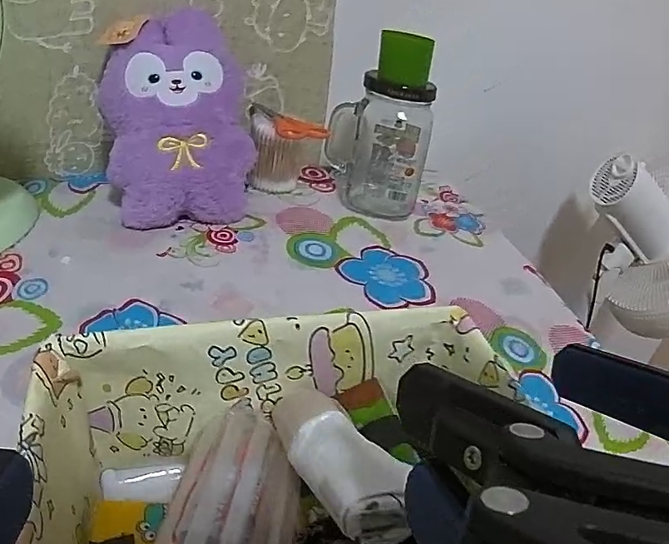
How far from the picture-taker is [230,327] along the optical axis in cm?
20.4

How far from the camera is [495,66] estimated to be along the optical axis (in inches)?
25.03

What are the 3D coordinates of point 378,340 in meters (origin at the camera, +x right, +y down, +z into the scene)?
(0.020, 0.031, 0.232)

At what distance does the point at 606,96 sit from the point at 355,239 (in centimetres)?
56.4

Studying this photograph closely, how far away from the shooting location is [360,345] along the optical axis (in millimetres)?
229

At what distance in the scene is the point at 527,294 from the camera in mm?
458

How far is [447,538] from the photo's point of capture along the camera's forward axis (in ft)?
0.26

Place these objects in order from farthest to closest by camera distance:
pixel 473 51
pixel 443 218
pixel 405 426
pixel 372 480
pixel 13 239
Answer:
1. pixel 473 51
2. pixel 443 218
3. pixel 13 239
4. pixel 372 480
5. pixel 405 426

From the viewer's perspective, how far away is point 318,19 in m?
0.53

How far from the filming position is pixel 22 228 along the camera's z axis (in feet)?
1.32

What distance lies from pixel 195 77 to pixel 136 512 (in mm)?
384

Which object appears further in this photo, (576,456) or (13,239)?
(13,239)

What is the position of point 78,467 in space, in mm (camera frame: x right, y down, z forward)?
(-103, 81, 181)

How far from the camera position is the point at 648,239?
662mm

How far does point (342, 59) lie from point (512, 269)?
0.982ft

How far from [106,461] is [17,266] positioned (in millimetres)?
235

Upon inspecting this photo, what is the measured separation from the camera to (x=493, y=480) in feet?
0.28

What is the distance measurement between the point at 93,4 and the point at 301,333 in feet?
1.42

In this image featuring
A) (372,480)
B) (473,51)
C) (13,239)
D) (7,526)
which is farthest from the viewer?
(473,51)

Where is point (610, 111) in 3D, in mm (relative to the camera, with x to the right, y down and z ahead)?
(477, -271, 745)

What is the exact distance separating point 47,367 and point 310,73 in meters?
0.48

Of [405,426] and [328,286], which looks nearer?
[405,426]

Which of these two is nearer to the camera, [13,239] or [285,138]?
[13,239]
